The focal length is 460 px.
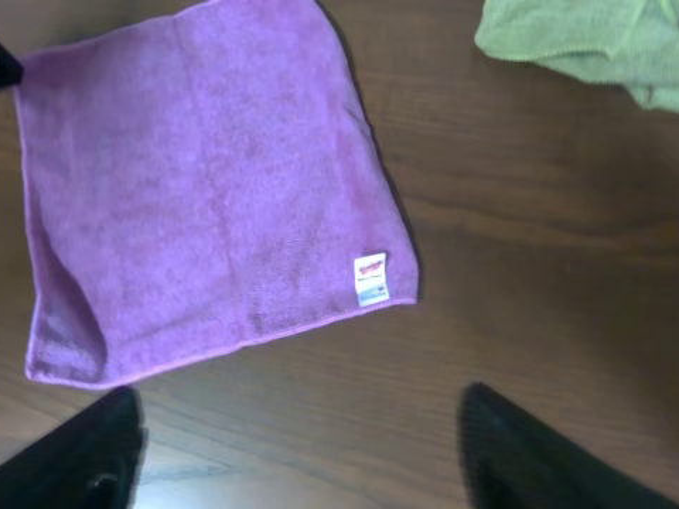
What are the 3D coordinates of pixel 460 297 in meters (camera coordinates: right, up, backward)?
(0.080, -0.029, -0.316)

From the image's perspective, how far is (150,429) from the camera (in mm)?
293

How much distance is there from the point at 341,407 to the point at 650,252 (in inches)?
8.99

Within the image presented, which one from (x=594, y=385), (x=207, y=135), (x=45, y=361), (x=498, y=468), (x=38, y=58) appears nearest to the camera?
(x=498, y=468)

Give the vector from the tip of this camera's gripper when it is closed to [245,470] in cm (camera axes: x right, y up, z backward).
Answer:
(-5.0, -10.2, -19.1)

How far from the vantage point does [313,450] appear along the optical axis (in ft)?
0.95

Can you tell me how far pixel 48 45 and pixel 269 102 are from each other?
216 millimetres

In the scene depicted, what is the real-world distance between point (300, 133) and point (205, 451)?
23.6cm

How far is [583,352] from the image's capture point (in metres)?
0.30

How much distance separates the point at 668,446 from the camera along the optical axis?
0.29 metres

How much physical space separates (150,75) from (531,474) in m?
0.40

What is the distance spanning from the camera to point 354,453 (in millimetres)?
289

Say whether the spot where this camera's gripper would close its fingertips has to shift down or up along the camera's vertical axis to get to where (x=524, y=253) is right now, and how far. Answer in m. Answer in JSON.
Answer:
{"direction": "up", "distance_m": 0.035}

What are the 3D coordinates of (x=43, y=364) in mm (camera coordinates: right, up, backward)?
(-188, -70, -272)

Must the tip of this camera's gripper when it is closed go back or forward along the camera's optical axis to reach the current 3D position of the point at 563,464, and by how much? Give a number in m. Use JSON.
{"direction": "back", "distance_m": 0.029}

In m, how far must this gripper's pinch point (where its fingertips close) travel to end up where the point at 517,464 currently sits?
0.04

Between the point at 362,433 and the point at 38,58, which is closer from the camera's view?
the point at 362,433

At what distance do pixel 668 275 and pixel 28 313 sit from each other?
0.44 metres

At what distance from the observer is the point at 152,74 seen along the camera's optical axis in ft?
1.22

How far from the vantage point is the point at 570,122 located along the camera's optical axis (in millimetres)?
352

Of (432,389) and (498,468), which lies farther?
(432,389)

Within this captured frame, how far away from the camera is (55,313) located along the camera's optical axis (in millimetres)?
292

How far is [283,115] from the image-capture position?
356 millimetres

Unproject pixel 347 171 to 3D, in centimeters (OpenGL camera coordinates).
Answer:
(0.5, 6.1, -34.1)

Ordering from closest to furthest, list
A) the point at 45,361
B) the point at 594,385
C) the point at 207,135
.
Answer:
the point at 45,361 → the point at 594,385 → the point at 207,135

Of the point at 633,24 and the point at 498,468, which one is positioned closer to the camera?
the point at 498,468

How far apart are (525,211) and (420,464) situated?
18.3 cm
